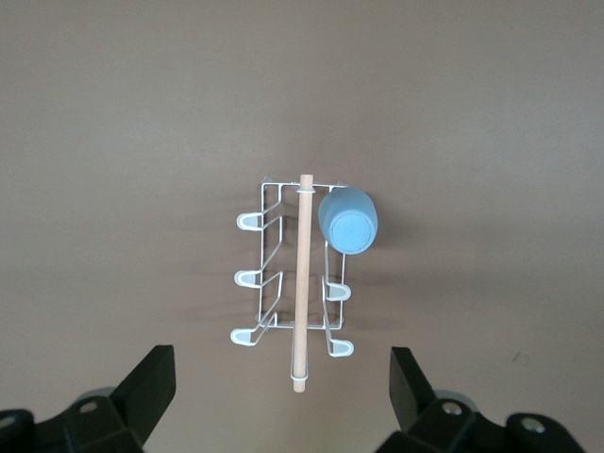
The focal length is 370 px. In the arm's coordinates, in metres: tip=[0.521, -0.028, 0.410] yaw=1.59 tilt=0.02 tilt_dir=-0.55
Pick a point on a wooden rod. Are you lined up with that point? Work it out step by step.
Wooden rod: at (305, 209)
Where the gripper would land: (297, 265)
Gap right in the picture ≈ 0.009 m
Gap up in the picture ≈ 0.061 m
Picture right, in the arm's axes = (cos(yaw), sin(yaw)) = (cos(1.59), sin(1.59)) = (-0.019, 1.000)
Picture up, in the arm's axes = (-sin(yaw), cos(yaw)) = (-1.000, -0.019)
Move = gap right · picture right + gap up · picture up = 0.009 · (-0.019, 1.000) + 0.061 · (-1.000, -0.019) = (-0.061, 0.008) m
New position = tip + move = (0.521, -0.028) + (-0.061, 0.008) = (0.460, -0.020) m
Length of the move = √((-0.061)² + 0.008²) = 0.062 m
Lined up (within 0.02 m)? 0.062 ≥ 0.02, so no
